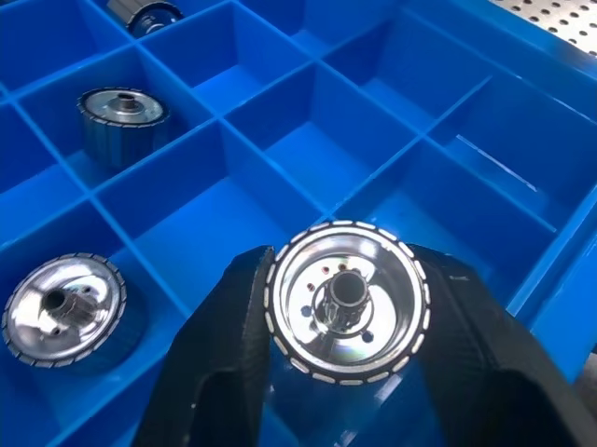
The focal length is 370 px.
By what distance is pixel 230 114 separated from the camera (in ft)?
0.456

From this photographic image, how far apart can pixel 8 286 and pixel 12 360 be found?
2.3 centimetres

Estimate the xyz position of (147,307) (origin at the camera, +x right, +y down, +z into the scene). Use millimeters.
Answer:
(-55, 29, 130)

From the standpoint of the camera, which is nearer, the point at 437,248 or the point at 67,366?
the point at 67,366

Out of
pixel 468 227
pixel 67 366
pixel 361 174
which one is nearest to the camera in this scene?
pixel 67 366

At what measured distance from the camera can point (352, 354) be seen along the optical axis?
0.267ft

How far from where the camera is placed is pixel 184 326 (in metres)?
0.071

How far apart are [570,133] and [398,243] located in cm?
11.2

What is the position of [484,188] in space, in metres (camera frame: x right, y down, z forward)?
(0.065, -0.013, 0.131)

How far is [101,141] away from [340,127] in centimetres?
10.0

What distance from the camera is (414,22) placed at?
6.61 inches

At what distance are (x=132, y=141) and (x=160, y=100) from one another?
2.7cm

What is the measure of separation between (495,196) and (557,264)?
0.098ft

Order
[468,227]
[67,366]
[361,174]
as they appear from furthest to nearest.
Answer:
[361,174], [468,227], [67,366]

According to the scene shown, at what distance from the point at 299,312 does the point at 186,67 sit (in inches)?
5.73

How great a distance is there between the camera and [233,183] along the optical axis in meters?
0.160

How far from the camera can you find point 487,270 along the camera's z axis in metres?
0.148

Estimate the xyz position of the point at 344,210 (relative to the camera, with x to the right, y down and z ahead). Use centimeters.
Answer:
(1.5, -0.5, 13.1)

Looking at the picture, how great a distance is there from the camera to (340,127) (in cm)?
16.8

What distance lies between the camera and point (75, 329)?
10.8cm

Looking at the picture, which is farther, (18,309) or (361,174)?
(361,174)

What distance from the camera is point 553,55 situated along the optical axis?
0.139 metres

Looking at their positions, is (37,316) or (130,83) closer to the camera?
(37,316)
